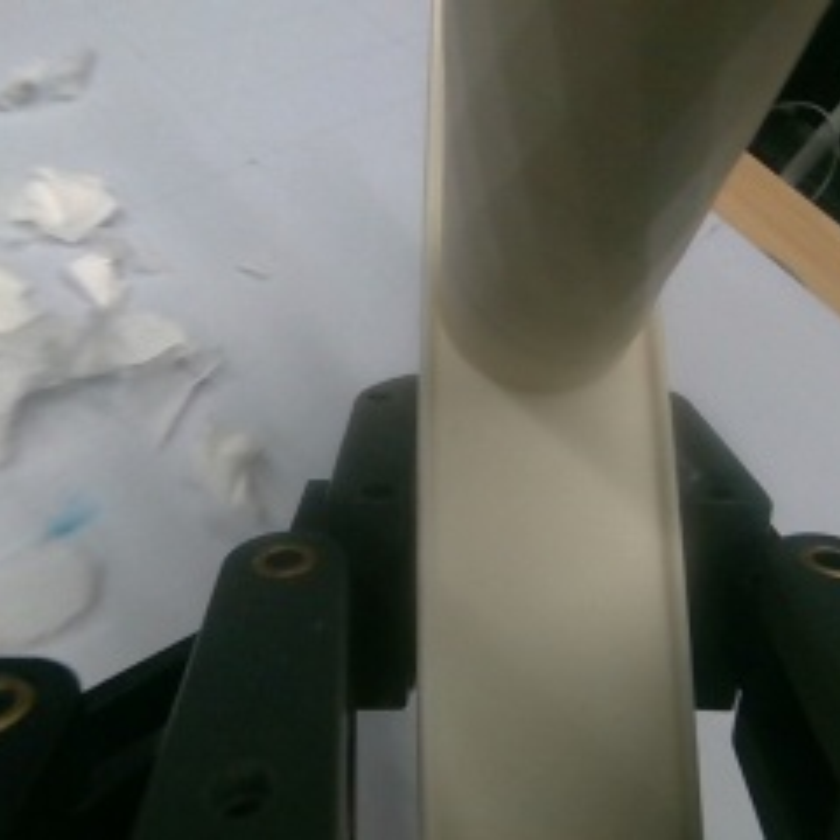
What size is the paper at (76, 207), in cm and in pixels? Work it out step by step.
Real span: about 2.5 cm
Opposite edges: (26, 187), (107, 220)
Span in pixels = sqrt((107 - 26)^2 + (220 - 187)^2) = 87 px
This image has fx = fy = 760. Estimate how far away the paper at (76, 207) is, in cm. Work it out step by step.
Depth = focal length * real span / span in pixels = 760 * 2.5 / 87 = 21.8 cm
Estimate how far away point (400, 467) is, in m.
0.088
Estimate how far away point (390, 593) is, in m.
0.079
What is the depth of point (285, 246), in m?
0.244
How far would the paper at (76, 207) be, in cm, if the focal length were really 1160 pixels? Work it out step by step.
Depth = focal length * real span / span in pixels = 1160 * 2.5 / 87 = 33.3 cm
